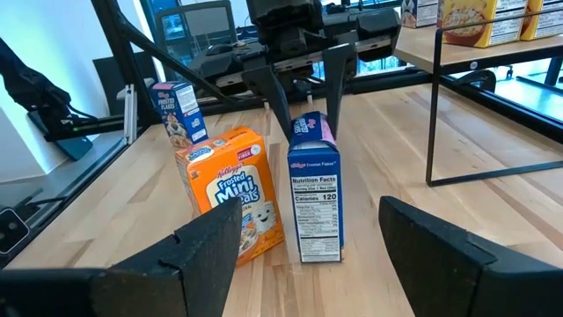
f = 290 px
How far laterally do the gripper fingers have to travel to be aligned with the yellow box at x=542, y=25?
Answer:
25.9 centimetres right
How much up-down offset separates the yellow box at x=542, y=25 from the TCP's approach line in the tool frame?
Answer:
8.2 centimetres up
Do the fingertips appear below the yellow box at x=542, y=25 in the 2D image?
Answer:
yes
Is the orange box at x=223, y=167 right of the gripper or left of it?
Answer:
left
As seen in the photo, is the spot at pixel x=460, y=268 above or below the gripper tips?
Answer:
below
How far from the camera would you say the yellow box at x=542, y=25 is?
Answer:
~30.2 centimetres
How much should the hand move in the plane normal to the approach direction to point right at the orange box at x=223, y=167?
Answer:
6.6 centimetres left, 3.8 centimetres down
